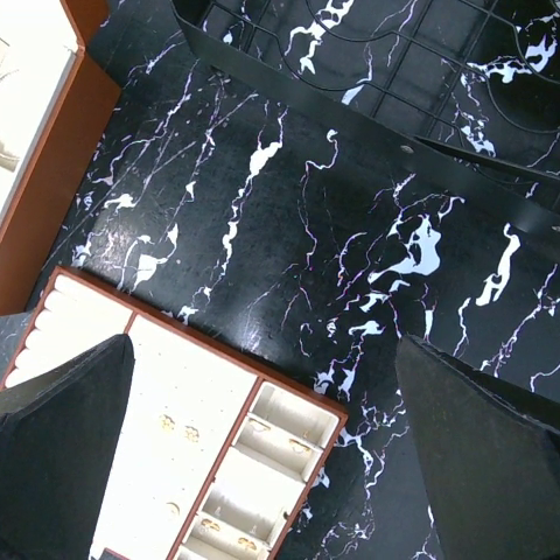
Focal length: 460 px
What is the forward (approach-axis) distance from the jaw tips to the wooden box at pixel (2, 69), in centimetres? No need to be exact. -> About 24 cm.
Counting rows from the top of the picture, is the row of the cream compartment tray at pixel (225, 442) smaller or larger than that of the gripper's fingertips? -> The row number is larger for the cream compartment tray at pixel (225, 442).
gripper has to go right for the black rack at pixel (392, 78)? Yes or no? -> yes
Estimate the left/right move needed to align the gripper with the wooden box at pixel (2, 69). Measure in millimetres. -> Looks like 181 mm left.
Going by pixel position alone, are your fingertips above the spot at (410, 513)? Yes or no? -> Yes.
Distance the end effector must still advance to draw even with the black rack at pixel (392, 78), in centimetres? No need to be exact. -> About 22 cm, forward only.
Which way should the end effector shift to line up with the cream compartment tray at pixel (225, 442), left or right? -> Confirmed: left.
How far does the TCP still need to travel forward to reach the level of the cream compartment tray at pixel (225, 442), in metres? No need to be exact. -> Approx. 0.03 m.
